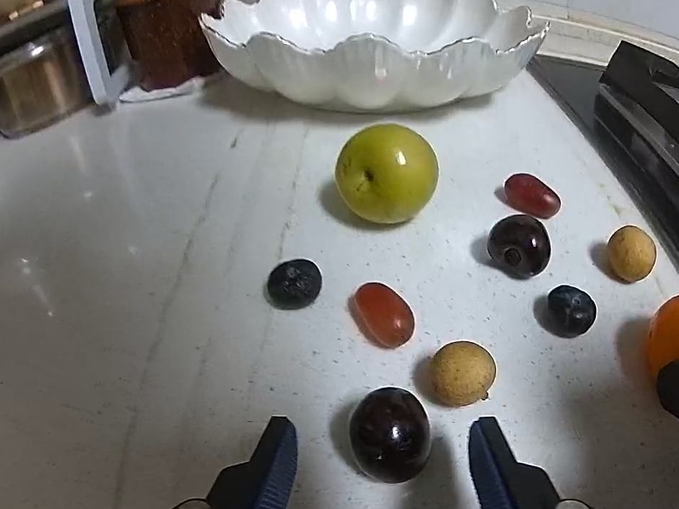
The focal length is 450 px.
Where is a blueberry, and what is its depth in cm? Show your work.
Location: (570, 310)
Edge pixels: (571, 285), (571, 338)
Apparent size = 338 - 285 = 53 px
True size ≈ 2.1 cm
Depth = focal length * true size / apparent size = 450 * 2.1 / 53 = 17.8 cm
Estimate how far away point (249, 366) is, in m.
0.163
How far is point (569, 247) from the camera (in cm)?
21.1
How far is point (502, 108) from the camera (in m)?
0.315
